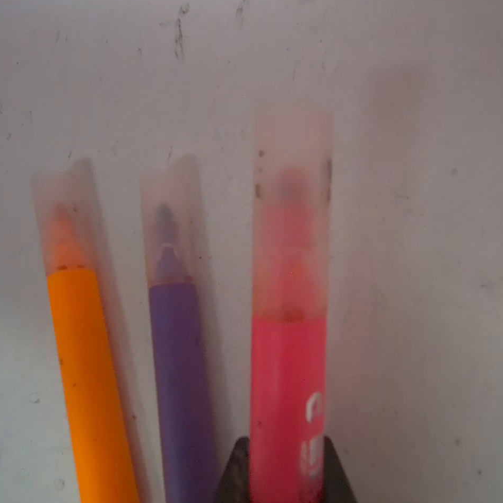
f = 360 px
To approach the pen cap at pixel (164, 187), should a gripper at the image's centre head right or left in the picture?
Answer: left
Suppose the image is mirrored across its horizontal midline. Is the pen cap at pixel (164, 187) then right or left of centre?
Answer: left
